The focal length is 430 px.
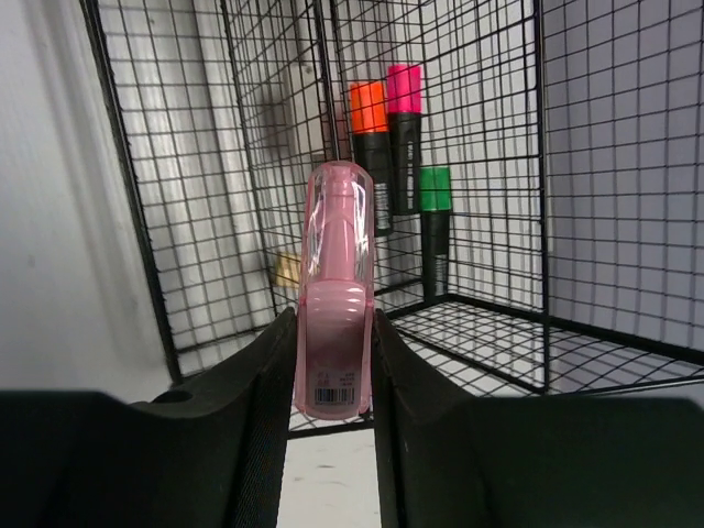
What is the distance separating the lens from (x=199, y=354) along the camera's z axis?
304mm

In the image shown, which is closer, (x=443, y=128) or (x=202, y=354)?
(x=202, y=354)

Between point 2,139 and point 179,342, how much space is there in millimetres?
157

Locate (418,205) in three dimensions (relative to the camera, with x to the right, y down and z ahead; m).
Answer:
(0.049, -0.049, 0.321)

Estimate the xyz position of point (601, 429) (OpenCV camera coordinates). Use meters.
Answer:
(0.019, 0.012, 0.032)

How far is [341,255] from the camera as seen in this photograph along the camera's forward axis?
13.2 centimetres

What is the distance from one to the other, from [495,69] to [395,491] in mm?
420

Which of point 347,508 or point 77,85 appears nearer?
point 77,85

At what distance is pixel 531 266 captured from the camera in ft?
1.527

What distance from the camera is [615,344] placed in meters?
0.255

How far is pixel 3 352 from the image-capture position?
0.819 feet

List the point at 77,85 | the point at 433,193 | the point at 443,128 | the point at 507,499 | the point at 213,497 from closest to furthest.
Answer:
1. the point at 507,499
2. the point at 213,497
3. the point at 77,85
4. the point at 433,193
5. the point at 443,128

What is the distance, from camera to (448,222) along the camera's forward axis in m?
0.335

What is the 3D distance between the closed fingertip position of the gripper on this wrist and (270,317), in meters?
0.187

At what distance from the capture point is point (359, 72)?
1.087 feet

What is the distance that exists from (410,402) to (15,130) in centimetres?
27.9

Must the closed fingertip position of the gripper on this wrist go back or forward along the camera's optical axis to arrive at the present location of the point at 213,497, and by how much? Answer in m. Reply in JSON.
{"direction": "back", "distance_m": 0.085}

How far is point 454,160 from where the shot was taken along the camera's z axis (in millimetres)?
390

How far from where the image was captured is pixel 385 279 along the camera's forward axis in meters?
0.370

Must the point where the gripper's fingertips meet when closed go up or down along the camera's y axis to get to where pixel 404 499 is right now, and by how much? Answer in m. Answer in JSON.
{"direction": "down", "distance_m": 0.019}

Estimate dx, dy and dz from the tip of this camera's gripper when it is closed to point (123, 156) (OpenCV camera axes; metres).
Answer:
(-0.084, -0.061, 0.019)

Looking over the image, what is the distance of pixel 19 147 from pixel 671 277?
50.9cm

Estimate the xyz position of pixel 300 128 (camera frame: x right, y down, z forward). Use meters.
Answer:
(-0.038, -0.106, 0.320)

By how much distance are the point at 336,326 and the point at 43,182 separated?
0.223 metres

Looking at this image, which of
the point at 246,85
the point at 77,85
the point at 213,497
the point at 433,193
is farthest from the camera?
the point at 433,193

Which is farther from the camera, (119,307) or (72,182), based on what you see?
(119,307)

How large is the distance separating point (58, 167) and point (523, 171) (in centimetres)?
39.6
